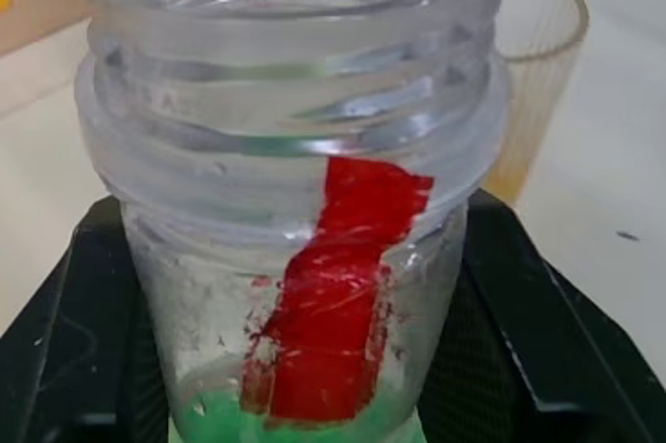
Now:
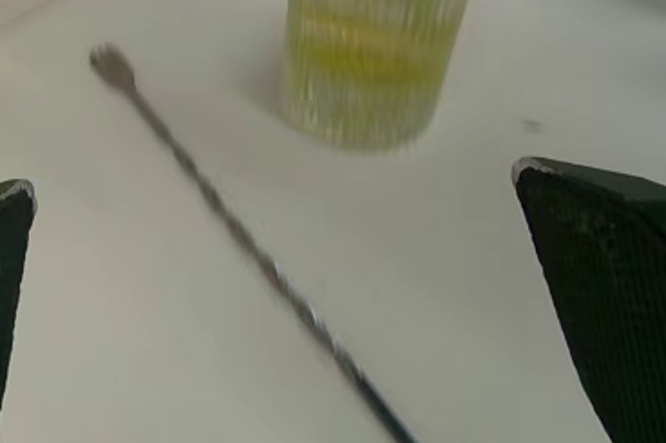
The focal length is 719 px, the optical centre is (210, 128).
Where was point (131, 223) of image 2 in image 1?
hidden
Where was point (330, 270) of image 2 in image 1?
hidden
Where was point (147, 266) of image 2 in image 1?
hidden
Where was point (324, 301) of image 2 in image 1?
hidden
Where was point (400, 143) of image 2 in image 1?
hidden
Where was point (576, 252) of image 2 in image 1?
on the gripper
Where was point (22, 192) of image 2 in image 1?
on the gripper
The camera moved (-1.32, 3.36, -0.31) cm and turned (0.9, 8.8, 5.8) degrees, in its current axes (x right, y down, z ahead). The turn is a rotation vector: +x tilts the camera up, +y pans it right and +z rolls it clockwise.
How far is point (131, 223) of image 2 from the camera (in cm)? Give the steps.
Same point in image 1: hidden, so can't triangulate
Estimated depth ≈ 26.8 cm
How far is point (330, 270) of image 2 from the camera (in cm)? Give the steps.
Same point in image 1: hidden, so can't triangulate
Estimated depth ≈ 25.1 cm
